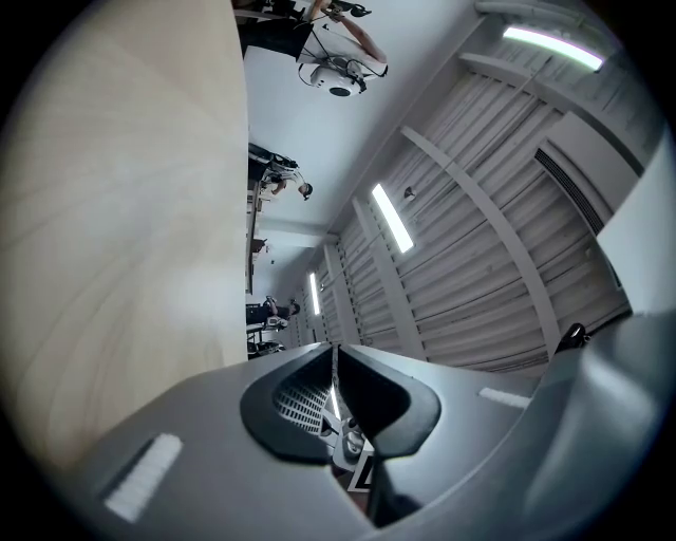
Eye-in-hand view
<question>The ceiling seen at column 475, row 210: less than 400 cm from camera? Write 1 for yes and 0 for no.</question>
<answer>1</answer>
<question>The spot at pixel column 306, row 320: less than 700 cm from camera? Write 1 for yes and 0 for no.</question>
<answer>1</answer>
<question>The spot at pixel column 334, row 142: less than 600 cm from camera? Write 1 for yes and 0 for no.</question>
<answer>1</answer>
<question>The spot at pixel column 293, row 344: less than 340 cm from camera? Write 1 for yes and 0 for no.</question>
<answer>0</answer>
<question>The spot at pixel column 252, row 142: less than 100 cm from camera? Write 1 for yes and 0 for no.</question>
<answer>0</answer>
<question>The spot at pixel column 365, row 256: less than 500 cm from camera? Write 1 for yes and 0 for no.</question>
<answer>1</answer>
